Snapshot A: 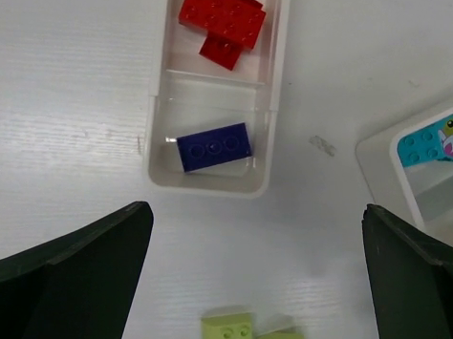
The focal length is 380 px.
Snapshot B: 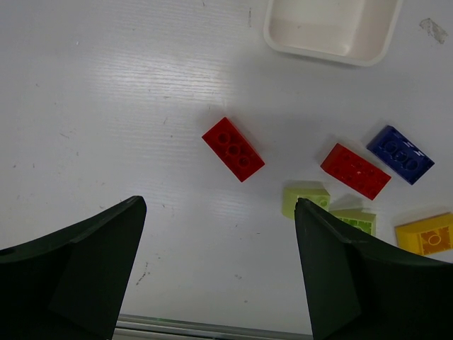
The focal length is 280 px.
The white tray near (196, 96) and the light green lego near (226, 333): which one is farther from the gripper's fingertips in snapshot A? light green lego
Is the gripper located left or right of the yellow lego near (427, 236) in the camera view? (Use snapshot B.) left
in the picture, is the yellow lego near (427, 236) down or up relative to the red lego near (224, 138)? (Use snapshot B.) down
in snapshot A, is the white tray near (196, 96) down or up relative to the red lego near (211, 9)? down
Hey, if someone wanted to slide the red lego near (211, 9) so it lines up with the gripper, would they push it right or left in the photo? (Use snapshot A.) right
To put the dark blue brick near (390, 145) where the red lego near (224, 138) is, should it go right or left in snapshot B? left
